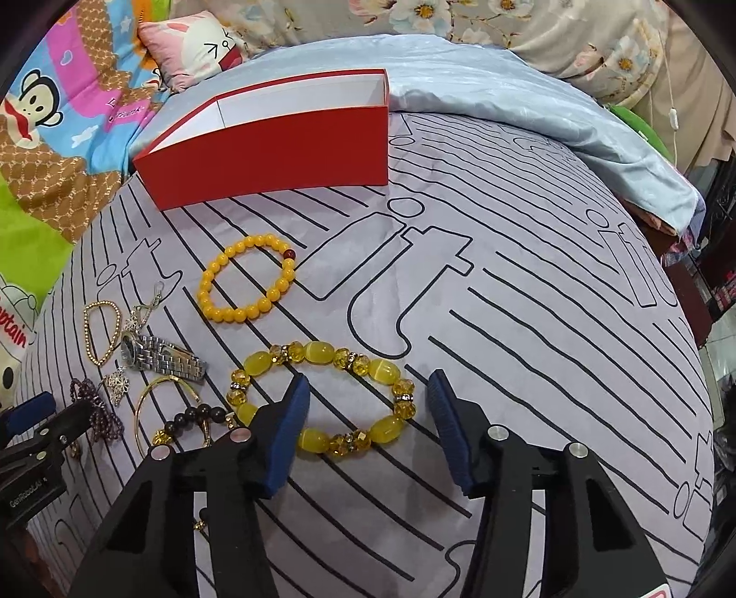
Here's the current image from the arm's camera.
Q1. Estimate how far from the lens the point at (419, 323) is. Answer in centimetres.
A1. 14.1

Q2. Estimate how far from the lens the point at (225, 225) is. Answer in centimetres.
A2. 19.1

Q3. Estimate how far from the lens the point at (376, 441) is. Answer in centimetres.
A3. 11.0

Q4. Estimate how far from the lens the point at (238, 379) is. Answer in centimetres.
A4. 12.5

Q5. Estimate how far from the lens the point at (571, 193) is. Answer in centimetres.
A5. 20.6

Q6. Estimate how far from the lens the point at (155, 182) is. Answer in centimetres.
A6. 18.7

